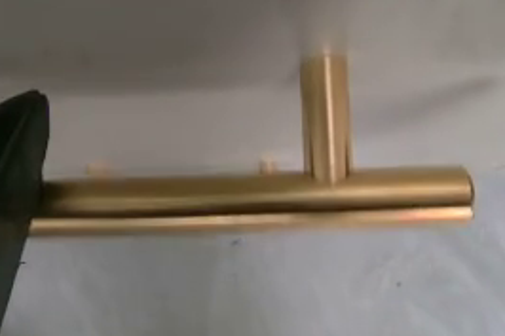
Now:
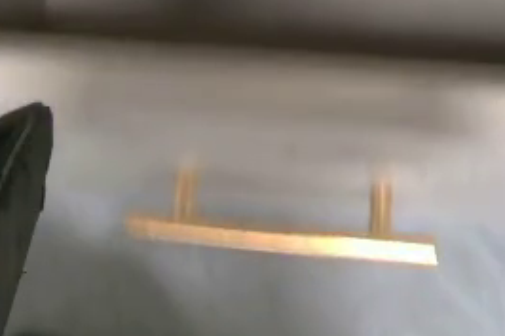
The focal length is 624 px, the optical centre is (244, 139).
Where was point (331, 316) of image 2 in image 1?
out of view
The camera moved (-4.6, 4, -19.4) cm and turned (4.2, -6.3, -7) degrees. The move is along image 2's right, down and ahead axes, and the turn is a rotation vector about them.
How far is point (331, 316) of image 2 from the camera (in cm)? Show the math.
Match in image 1: out of view, so can't triangulate
Estimated depth ≈ 66.7 cm
